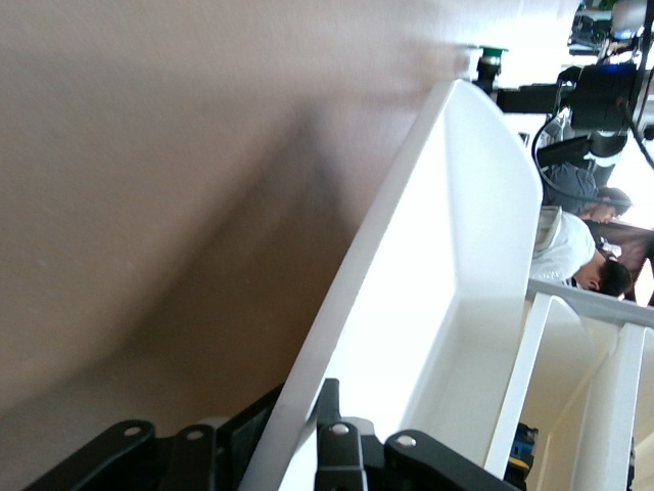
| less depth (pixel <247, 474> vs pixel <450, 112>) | pixel <247, 474> |
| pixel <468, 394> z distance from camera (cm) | 32.3 |
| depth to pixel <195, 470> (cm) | 9.4 |
